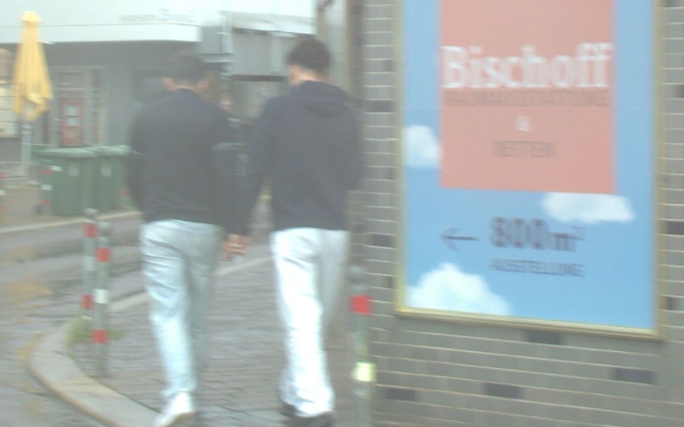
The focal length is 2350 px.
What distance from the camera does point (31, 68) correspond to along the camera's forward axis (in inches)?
2316

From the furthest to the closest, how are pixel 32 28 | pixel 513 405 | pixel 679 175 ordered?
pixel 32 28 > pixel 513 405 > pixel 679 175

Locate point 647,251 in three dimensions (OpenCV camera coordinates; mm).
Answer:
(1333, 161, 10345)

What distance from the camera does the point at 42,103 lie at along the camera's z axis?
159 ft

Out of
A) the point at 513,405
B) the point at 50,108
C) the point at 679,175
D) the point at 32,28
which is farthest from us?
the point at 32,28

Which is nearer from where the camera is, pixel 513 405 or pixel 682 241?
pixel 682 241

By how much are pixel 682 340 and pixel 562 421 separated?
826 mm

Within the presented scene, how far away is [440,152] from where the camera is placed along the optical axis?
36.9ft

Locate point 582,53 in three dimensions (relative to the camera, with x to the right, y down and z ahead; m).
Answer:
(1.07, -0.71, 10.53)

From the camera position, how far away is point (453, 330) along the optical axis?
1119 centimetres

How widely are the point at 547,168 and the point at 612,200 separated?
1.35 ft

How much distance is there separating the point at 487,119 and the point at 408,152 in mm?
515

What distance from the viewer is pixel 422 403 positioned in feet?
37.2

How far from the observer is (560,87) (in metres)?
10.7

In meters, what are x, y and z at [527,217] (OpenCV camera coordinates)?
(0.85, 0.02, 10.85)

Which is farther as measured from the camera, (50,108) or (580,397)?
(50,108)

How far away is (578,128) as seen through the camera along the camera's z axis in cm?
1059

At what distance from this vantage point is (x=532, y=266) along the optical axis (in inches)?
426

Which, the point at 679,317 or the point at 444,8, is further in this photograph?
the point at 444,8

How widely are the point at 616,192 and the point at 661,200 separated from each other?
278 millimetres

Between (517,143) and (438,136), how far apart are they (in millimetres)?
521

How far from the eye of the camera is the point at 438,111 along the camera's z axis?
11.2m

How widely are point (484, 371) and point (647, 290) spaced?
1.04m
